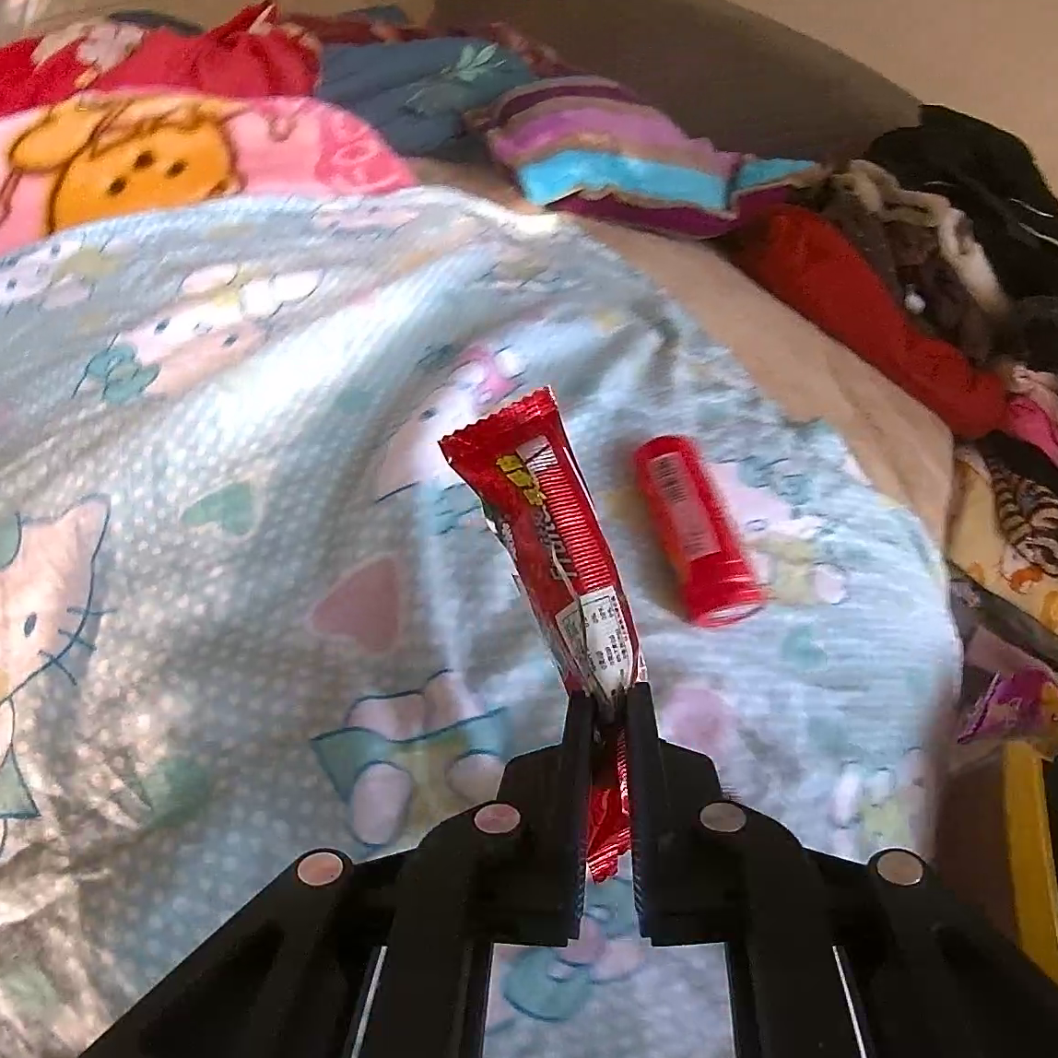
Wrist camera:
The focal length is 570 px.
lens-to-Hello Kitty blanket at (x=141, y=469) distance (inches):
5.7
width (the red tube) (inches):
1.3
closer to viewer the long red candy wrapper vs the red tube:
long red candy wrapper
